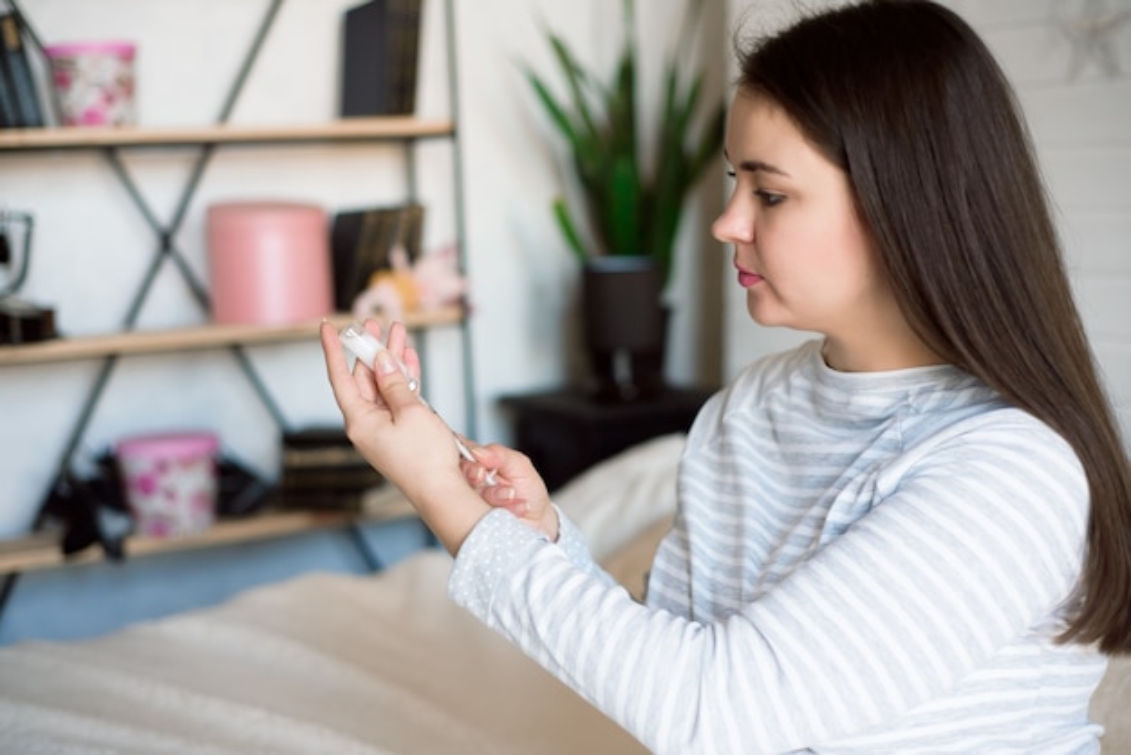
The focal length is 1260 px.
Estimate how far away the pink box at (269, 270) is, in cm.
224.6
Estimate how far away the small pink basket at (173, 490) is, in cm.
223.0
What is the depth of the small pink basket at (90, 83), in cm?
212.7
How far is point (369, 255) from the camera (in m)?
2.38
